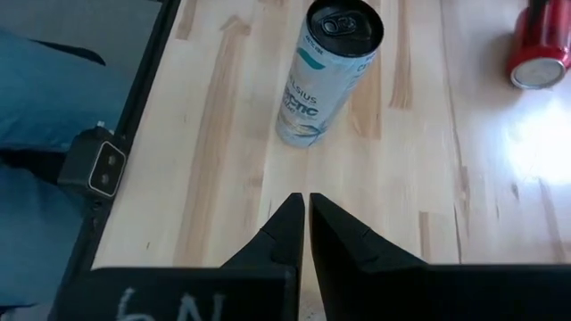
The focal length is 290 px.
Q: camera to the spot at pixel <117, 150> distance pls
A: 267 millimetres
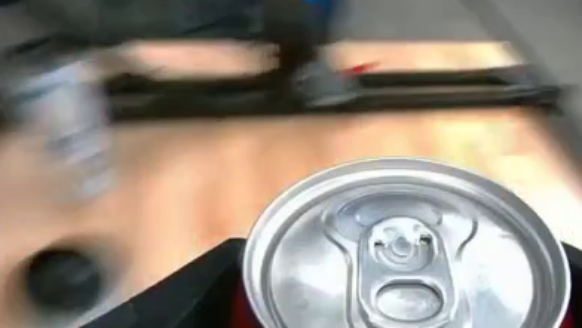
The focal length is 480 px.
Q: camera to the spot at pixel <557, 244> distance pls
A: 76 millimetres
